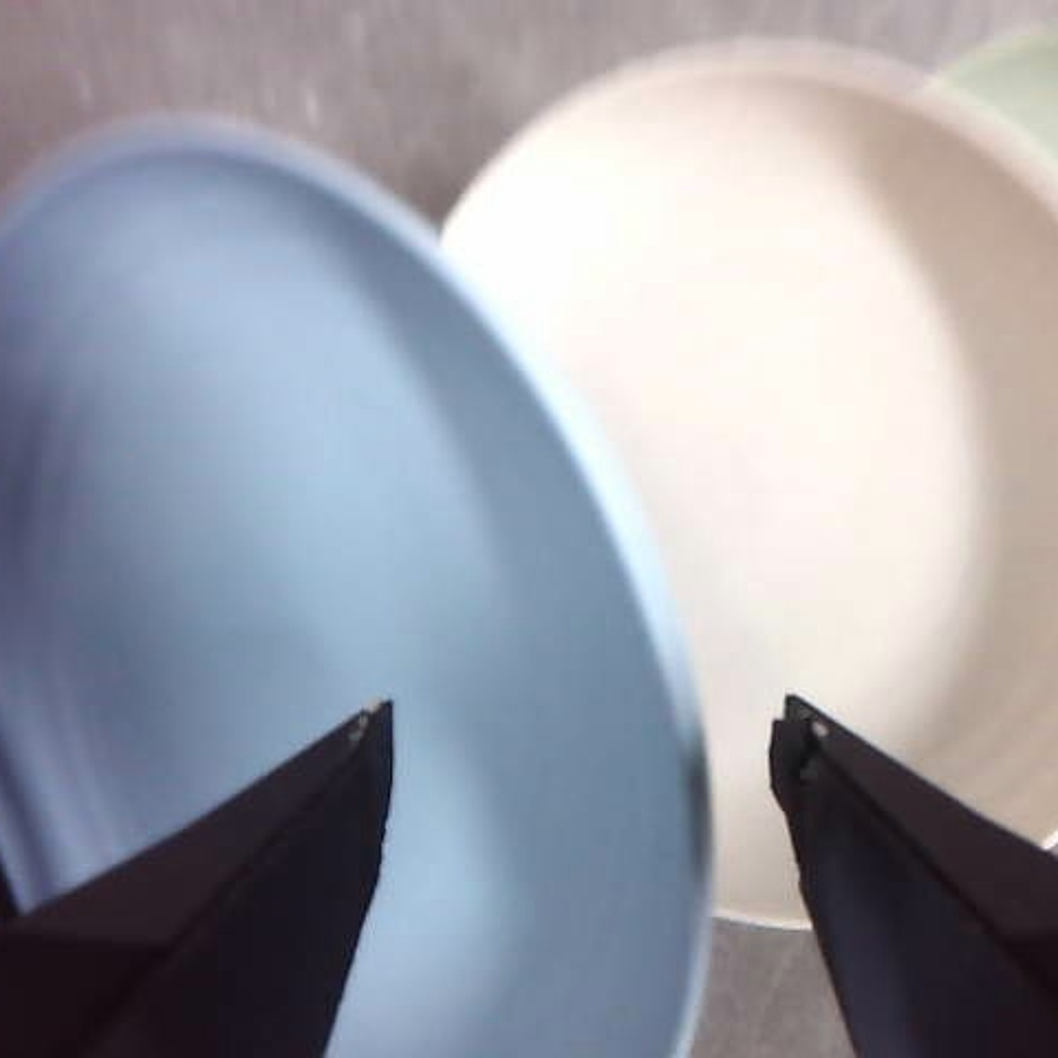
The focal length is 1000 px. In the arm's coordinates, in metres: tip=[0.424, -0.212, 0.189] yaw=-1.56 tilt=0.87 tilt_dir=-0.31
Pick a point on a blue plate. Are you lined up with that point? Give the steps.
Blue plate: at (245, 486)
Spot straight below the gripper: (504, 790)
Error right in the picture ≈ -0.048 m
Error up in the picture ≈ 0.060 m
Picture right, in the arm's axes = (cos(yaw), sin(yaw)) = (cos(-1.56), sin(-1.56)) = (0.011, -1.000)
Picture up, in the arm's axes = (-sin(yaw), cos(yaw)) = (1.000, 0.011)
Move = error right · picture right + error up · picture up = -0.048 · (0.011, -1.000) + 0.060 · (1.000, 0.011) = (0.059, 0.049) m
Goal = tip + move = (0.424, -0.212) + (0.059, 0.049) = (0.483, -0.163) m
Distance to move = √(0.059² + 0.049²) = 0.077 m
Lined up (within 0.02 m)? 0.077 ≥ 0.02, so no
